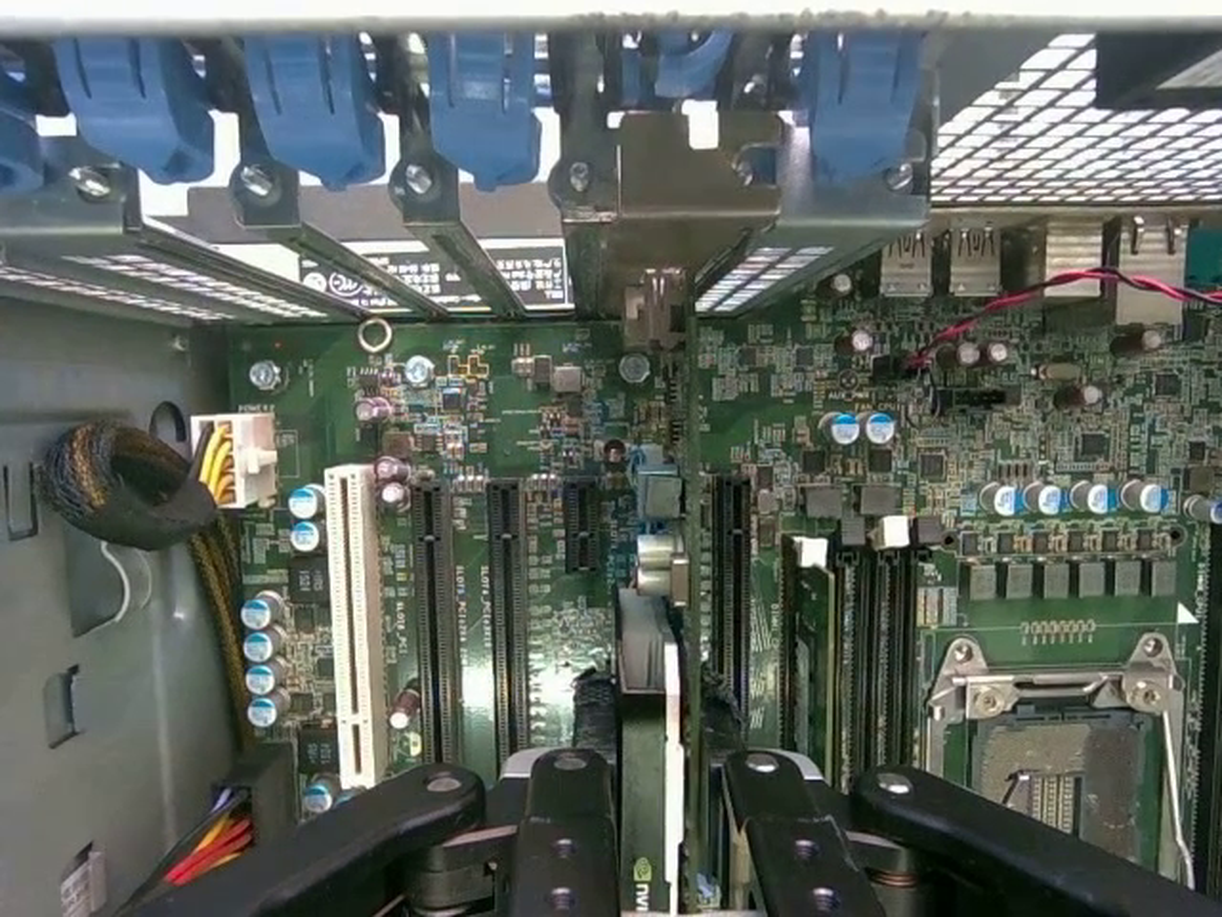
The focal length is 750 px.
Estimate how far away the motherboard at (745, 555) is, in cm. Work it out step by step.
Real size ~ 27.4 cm
Opposite edges: (243, 520), (1207, 589)
Apparent size = sqrt((1207 - 243)**2 + (589 - 520)**2) = 966 px
Depth = focal length * real size / apparent size = 750 * 27.4 / 966 = 21.3 cm
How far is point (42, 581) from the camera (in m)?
0.144
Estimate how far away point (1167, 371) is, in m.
0.209
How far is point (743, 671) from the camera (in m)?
0.209
